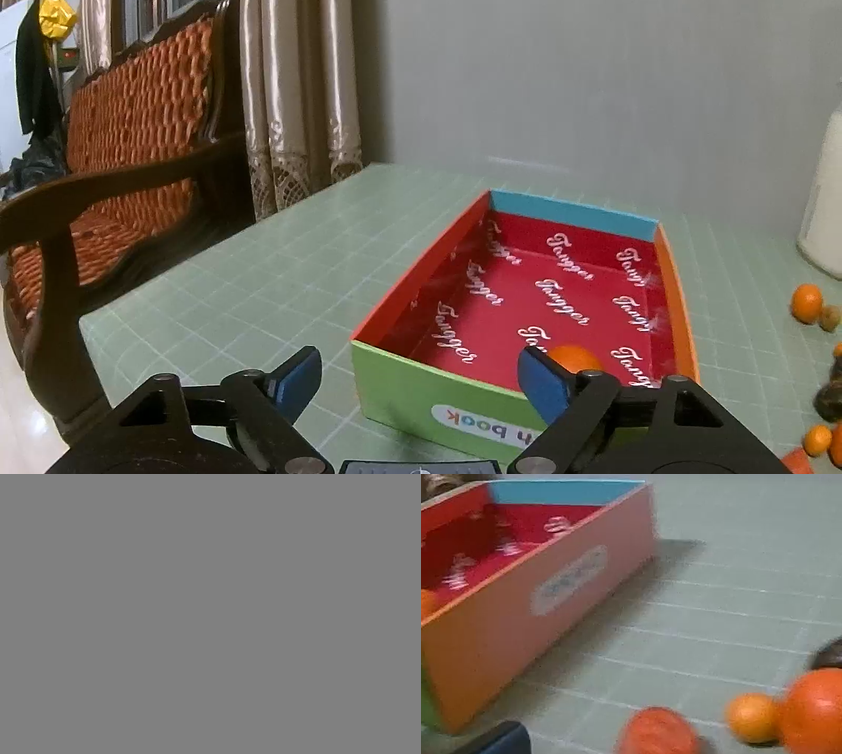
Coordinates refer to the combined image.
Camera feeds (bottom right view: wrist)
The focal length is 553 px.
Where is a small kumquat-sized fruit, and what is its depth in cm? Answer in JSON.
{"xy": [755, 718], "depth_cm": 21.8}
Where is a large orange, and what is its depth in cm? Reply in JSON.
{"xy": [832, 720], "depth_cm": 18.9}
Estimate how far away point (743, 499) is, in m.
0.562
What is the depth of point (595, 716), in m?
0.252
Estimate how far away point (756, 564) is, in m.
0.406
